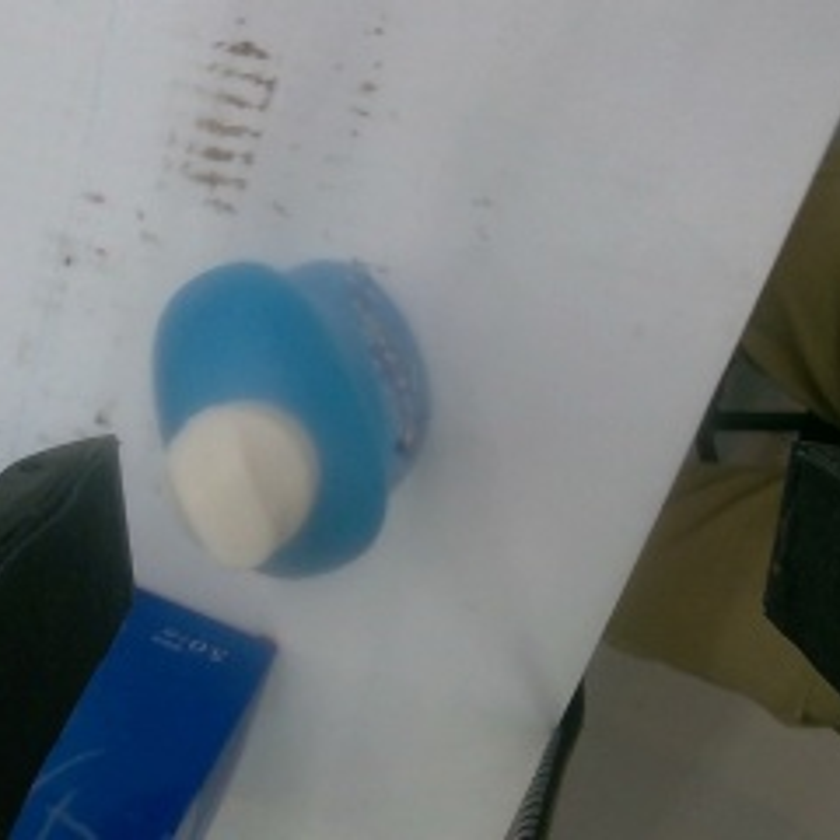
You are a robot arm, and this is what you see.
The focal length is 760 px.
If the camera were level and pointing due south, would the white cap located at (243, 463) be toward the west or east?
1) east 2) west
1)
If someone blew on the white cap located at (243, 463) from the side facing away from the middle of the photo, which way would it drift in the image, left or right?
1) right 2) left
1)
